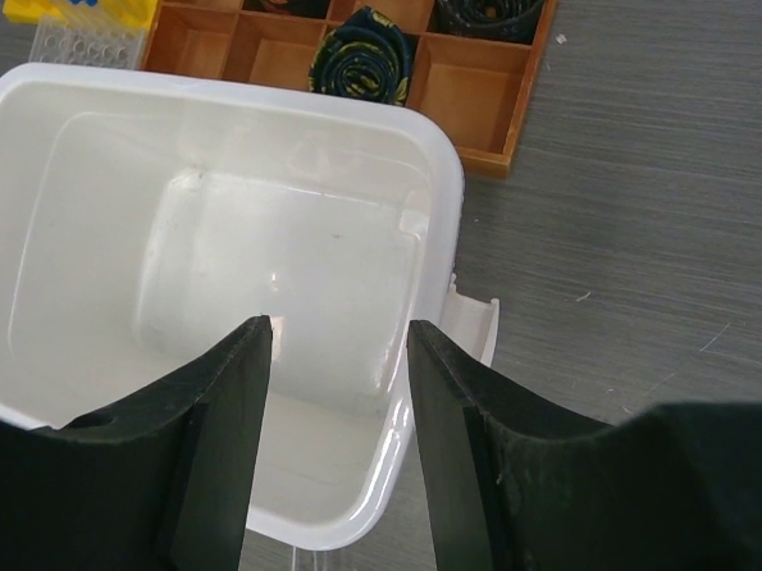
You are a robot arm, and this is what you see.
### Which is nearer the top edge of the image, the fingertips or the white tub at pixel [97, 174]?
the white tub at pixel [97, 174]

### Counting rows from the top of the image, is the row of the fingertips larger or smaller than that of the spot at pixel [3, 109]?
larger

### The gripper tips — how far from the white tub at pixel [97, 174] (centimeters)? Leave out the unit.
35.9

